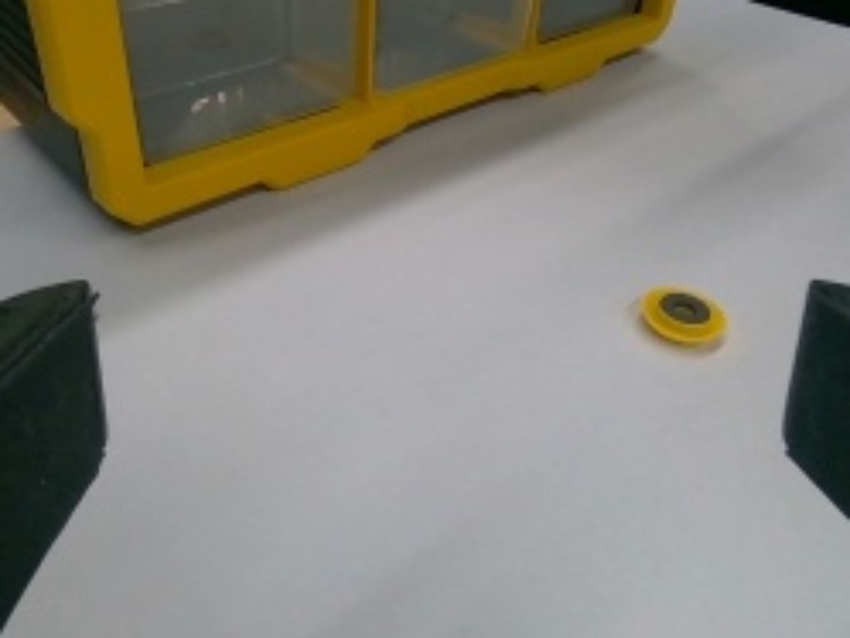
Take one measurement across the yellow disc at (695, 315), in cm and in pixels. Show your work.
True size: about 2.9 cm
Opposite edges: (643, 315), (725, 315)
Size in pixels = 725 - 643 = 82 px
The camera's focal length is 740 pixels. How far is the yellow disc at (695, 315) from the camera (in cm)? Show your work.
Depth = focal length * true size / size in pixels = 740 * 2.9 / 82 = 26.2 cm
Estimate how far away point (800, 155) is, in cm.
38.2
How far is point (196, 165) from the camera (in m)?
0.304
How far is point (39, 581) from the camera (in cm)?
18.2
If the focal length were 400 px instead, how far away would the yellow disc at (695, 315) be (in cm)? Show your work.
Depth = focal length * true size / size in pixels = 400 * 2.9 / 82 = 14.1 cm
